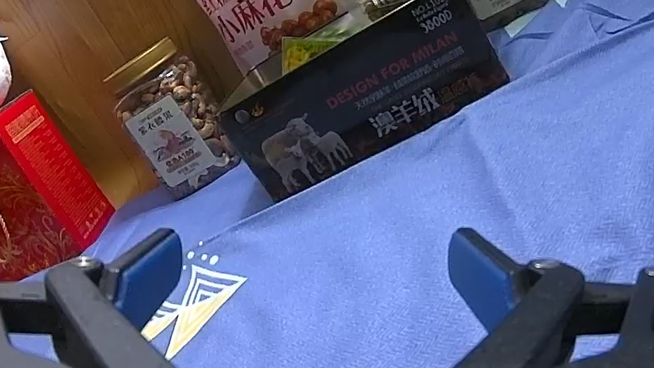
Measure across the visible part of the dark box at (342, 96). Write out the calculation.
Actual size ≈ 20.1 cm
Opposite edges: (241, 156), (476, 19)
Size in the image = √((476 - 241)² + (156 - 19)²) = 272 px
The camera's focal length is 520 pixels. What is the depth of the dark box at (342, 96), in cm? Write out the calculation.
Depth = focal length × actual size / size in the image = 520 × 20.1 / 272 = 38.4 cm
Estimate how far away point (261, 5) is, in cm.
50.2
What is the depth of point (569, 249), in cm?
19.3
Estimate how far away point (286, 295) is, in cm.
28.2
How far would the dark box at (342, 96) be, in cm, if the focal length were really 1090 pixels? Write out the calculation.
Depth = focal length × actual size / size in the image = 1090 × 20.1 / 272 = 80.5 cm
